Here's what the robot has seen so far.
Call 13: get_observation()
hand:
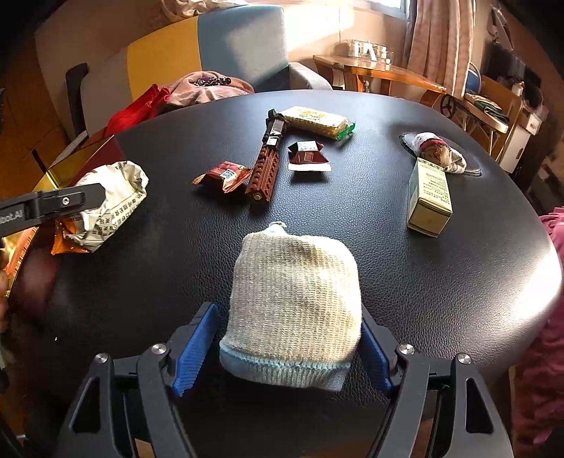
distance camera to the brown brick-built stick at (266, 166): 18.2 cm
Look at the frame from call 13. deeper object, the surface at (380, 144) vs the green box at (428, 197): the surface at (380, 144)
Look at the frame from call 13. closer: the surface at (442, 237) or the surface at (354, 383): the surface at (354, 383)
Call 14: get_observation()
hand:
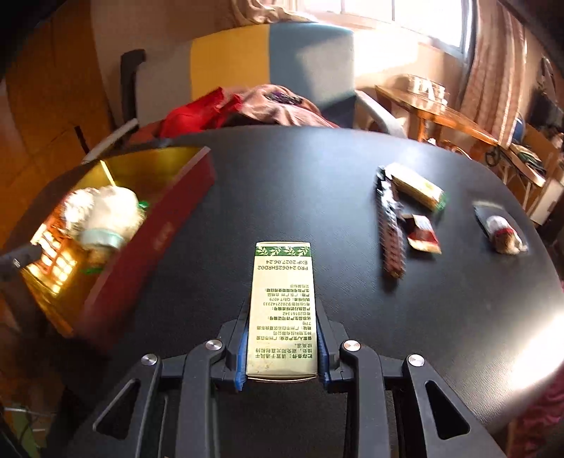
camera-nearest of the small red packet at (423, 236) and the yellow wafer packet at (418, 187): the small red packet
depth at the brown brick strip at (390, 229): 20.1 cm
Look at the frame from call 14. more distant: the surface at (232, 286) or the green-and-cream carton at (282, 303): the surface at (232, 286)
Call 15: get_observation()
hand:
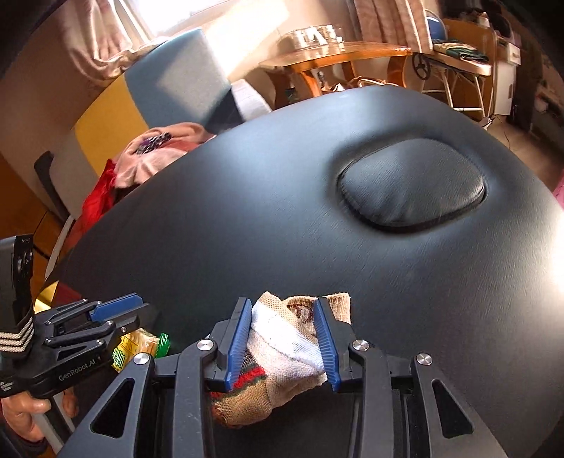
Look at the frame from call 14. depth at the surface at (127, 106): 84.1 cm
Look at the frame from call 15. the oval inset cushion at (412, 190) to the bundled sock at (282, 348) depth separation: 5.6 cm
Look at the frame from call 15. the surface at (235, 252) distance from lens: 18.1 cm
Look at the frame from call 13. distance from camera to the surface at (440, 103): 94.3 cm
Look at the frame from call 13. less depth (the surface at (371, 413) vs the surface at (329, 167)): the surface at (371, 413)
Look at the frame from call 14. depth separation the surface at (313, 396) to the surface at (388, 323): 3.1 cm
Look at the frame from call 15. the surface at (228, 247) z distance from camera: 18.6 cm
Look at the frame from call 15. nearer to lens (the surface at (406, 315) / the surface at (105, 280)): the surface at (406, 315)
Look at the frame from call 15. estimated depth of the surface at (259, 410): 8.7 cm
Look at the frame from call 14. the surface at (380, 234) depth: 22.1 cm
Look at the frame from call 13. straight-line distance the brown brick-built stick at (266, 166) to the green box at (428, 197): 13.8 cm
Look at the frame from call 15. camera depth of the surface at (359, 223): 15.8 cm
